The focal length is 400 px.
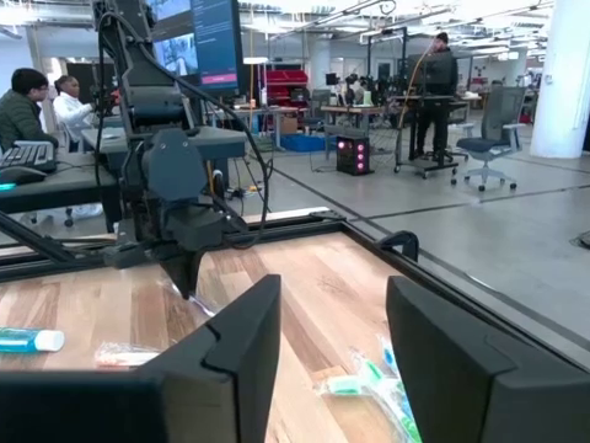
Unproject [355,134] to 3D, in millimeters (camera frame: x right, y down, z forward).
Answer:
(779, -1110, 5119)

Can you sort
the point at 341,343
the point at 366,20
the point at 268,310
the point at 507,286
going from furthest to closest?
the point at 366,20 → the point at 507,286 → the point at 341,343 → the point at 268,310

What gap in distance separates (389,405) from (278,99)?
550.9 centimetres

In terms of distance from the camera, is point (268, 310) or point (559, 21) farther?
point (559, 21)

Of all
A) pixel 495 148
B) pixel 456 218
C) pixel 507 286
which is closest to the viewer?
pixel 507 286

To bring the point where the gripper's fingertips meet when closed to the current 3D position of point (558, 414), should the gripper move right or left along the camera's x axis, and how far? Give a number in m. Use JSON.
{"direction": "right", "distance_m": 0.019}

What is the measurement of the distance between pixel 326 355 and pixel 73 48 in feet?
18.835

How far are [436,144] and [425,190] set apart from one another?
38.72 inches

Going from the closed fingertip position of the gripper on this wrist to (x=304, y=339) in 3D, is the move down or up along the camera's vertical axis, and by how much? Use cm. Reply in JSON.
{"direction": "down", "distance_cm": 12.0}

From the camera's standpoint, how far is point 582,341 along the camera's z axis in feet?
6.030

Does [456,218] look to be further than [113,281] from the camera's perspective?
Yes

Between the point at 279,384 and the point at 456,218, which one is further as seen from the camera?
the point at 456,218

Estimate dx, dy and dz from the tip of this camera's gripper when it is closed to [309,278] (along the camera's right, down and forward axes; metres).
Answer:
(0.011, 0.070, 0.510)

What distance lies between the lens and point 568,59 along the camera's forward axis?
196.04 inches

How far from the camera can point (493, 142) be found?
166.03 inches

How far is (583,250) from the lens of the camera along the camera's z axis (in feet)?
9.205

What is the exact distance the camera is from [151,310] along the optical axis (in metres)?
0.539

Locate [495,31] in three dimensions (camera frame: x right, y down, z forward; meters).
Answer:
(2.751, -2.600, 5.419)

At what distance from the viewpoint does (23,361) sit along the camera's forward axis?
437 millimetres

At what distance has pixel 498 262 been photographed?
8.692 feet

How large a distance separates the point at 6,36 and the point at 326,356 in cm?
599.8

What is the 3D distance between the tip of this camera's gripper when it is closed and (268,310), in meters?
0.031

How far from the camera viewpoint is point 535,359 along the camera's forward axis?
0.203ft

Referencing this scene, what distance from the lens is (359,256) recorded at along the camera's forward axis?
699 mm

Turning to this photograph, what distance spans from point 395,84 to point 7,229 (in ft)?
16.955

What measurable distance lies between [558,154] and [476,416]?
641.3cm

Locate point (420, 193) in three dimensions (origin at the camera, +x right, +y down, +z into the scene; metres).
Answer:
(1.336, -0.293, 4.229)
